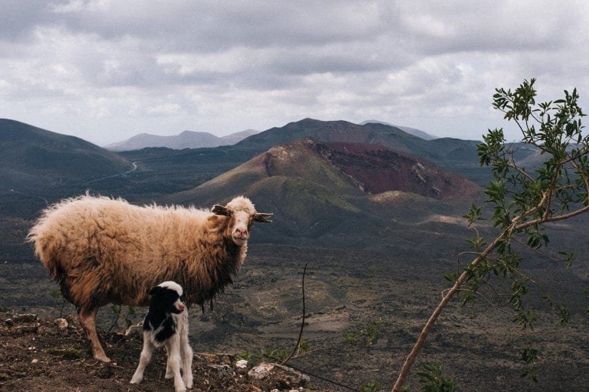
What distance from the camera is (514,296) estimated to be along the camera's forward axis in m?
6.81

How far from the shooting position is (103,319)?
1870 centimetres

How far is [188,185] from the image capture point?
6420cm

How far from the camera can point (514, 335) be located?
19288 mm

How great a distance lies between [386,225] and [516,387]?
2829 centimetres

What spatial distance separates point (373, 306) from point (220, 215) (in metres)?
16.5

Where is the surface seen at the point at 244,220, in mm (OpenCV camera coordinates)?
(-589, 290, 7041)

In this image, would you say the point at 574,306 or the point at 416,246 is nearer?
the point at 574,306

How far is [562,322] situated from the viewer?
7.16 metres

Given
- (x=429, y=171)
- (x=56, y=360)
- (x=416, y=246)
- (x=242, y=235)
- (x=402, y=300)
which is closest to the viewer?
(x=56, y=360)

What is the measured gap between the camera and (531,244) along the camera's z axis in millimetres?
6380

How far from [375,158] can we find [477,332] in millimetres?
45300

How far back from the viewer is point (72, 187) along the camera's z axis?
219ft

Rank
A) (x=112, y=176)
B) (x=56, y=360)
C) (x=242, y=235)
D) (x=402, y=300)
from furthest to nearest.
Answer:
(x=112, y=176) > (x=402, y=300) > (x=242, y=235) > (x=56, y=360)

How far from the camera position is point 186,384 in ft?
18.6

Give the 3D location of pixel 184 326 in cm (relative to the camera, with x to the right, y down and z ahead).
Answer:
(-108, 128, 578)

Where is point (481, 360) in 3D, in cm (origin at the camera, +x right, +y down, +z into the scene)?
(536, 471, 1670)

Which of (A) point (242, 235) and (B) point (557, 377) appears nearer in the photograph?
(A) point (242, 235)

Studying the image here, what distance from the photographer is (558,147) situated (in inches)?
266

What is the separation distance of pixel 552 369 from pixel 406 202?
3422 cm

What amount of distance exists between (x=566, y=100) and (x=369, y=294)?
61.2 ft

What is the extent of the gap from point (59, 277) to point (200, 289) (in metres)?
1.57

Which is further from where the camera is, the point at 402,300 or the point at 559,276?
the point at 559,276
